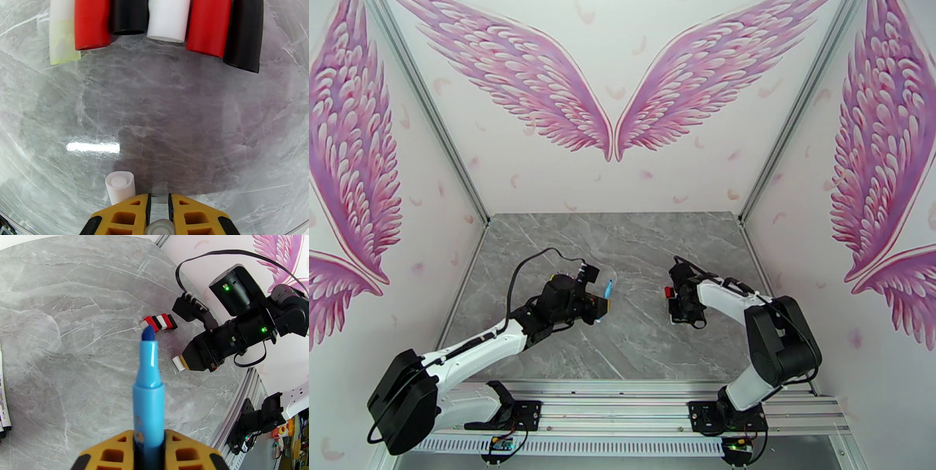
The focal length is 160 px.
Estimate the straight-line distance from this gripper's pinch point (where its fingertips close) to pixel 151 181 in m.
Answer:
0.013

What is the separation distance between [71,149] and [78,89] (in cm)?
3.8

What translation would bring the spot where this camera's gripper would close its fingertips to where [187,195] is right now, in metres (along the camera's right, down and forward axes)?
(0.017, 0.001, 0.008)

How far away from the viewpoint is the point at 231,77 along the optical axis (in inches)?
2.78

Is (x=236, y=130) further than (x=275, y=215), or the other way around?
(x=275, y=215)

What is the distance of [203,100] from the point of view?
0.246 ft

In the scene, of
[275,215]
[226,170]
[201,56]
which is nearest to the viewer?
[201,56]

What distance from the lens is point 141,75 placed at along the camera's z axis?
7.1 cm

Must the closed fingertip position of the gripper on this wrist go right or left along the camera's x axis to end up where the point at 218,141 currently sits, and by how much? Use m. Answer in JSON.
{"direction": "right", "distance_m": 0.029}

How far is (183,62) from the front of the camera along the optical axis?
0.226 ft

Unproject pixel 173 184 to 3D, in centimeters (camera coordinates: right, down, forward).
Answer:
(0.9, 4.0, 9.4)

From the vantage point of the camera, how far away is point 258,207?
0.355ft

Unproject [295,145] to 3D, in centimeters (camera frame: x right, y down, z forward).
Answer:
(10.1, 2.0, 8.5)

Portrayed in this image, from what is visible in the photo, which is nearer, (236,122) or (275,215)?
(236,122)

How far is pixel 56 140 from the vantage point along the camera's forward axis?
0.085m

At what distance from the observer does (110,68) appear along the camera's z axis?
7.0 cm

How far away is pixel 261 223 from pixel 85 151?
18.7 cm

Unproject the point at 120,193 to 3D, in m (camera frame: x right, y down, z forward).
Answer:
(-0.021, 0.041, 0.080)

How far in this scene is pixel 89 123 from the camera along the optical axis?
80mm

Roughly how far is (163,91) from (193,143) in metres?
0.030

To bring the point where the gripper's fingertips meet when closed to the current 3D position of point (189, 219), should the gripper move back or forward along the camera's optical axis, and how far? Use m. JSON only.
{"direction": "back", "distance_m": 0.021}

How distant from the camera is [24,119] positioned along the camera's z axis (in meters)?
0.080

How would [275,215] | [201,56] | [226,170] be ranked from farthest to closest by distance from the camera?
1. [275,215]
2. [226,170]
3. [201,56]

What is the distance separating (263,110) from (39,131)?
0.136 meters

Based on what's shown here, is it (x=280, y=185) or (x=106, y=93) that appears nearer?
(x=106, y=93)

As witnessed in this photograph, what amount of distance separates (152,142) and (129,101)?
0.024 m

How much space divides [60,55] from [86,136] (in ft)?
0.150
